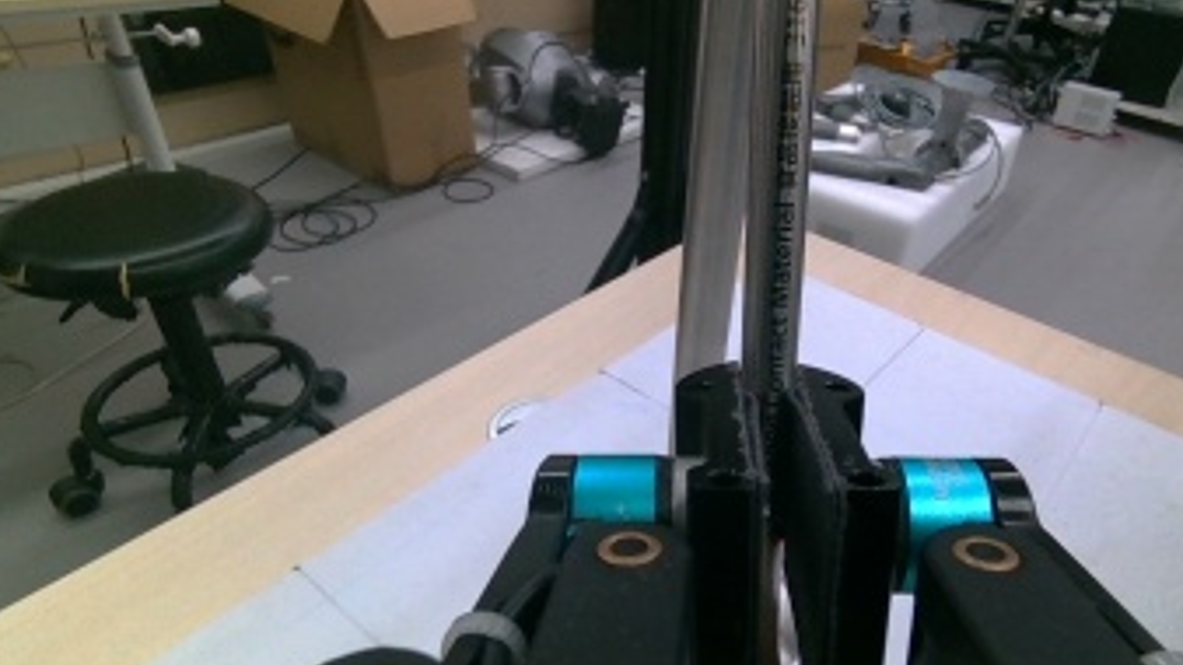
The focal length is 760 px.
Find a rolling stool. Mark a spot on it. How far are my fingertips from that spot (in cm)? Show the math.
Where the fingertips would meet: pixel (754, 445), depth: about 11.4 cm
Rolling stool: pixel (152, 236), depth: about 94.6 cm
Ahead = object depth - fingertip depth = 94.6 - 11.4 = 83.2 cm
Right of the fingertips: about -68.5 cm
Down from the fingertips: about -20.8 cm
Distance = sqrt(ahead^2 + right^2 + down^2) = sqrt(83.2^2 + (-68.5)^2 + (-20.8)^2) = 109.8 cm
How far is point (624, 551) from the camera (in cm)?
7.2
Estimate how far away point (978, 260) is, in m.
2.050
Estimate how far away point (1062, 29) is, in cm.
343.8
